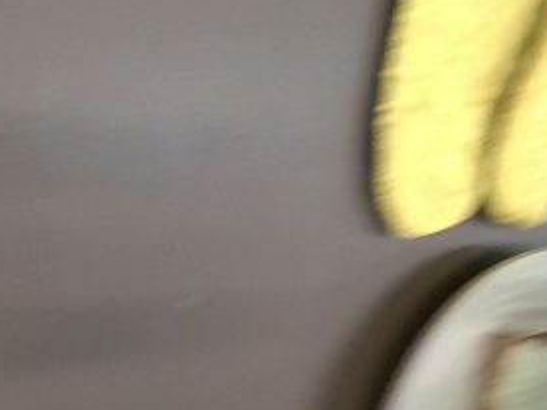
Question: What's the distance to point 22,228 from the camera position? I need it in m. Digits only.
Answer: 0.378

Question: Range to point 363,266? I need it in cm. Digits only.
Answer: 52.2

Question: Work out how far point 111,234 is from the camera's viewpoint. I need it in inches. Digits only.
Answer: 16.1

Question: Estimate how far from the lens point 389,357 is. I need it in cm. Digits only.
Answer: 54.6

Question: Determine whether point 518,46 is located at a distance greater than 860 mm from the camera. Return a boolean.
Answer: False

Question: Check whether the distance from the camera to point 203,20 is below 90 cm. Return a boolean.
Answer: True

